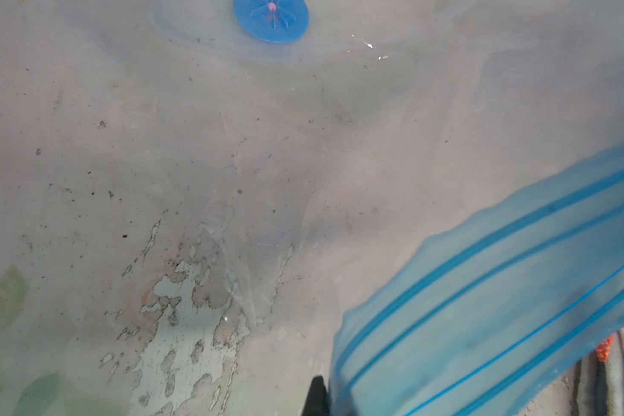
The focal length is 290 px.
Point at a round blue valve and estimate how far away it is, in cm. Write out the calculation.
Location: (270, 9)
Edges: (233, 3), (309, 18)
Apparent size = √((309 - 233)² + (18 - 3)²) = 77 px
Actual size ≈ 5.6 cm
Depth = focal length × actual size / apparent size = 290 × 5.6 / 77 = 21.1 cm
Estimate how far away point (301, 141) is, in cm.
20.2
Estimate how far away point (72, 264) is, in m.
0.16
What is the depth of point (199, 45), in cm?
19.9
